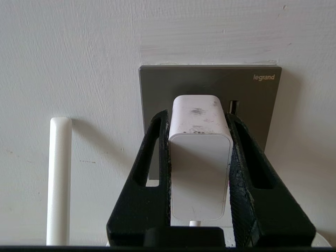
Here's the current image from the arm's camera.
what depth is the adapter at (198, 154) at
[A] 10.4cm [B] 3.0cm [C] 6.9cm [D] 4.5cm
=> A
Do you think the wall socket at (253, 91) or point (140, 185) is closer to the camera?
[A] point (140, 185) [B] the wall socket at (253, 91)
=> A
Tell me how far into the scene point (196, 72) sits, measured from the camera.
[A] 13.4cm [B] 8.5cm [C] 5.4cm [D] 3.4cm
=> A
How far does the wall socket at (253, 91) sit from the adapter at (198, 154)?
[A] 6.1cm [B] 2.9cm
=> A
